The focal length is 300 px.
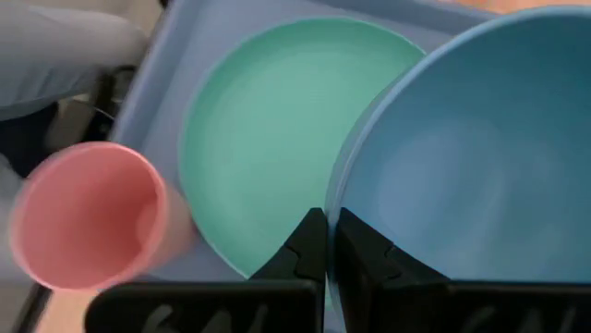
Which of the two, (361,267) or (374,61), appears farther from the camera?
(374,61)

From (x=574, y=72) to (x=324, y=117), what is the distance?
18.6 centimetres

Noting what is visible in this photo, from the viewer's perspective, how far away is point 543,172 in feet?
0.438

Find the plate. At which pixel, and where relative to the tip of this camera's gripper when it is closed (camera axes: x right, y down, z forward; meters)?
(268, 139), offset (-0.036, -0.044, 0.163)

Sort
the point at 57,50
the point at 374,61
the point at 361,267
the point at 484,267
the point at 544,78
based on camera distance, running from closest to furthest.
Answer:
1. the point at 361,267
2. the point at 544,78
3. the point at 484,267
4. the point at 374,61
5. the point at 57,50

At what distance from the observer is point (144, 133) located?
0.280 metres

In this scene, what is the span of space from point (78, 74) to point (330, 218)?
584 mm

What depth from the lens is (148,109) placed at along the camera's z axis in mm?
281

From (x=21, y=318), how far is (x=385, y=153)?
0.313 meters

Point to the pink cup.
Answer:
(88, 213)

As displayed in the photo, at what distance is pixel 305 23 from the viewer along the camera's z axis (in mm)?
270

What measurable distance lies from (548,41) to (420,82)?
0.141 feet

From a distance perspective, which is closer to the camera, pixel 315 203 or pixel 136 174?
pixel 136 174

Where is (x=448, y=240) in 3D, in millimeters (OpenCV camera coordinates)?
(73, 35, 143)

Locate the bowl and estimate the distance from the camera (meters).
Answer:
[463, 158], 0.137 meters

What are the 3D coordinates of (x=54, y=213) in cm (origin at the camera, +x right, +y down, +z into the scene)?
(-14.2, 2.7, 17.4)

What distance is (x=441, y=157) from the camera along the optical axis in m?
0.135

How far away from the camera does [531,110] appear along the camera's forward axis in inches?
4.95

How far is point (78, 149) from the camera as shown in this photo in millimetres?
170

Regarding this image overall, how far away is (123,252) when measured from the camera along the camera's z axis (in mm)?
225
